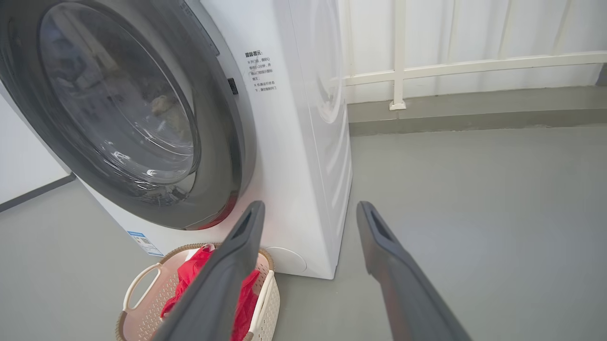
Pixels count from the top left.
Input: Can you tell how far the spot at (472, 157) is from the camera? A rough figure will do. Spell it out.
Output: Seven hundred eighty-three millimetres
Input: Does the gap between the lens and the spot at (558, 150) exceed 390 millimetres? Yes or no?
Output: Yes
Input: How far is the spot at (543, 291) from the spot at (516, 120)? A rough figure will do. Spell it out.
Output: Six hundred eighty-six millimetres
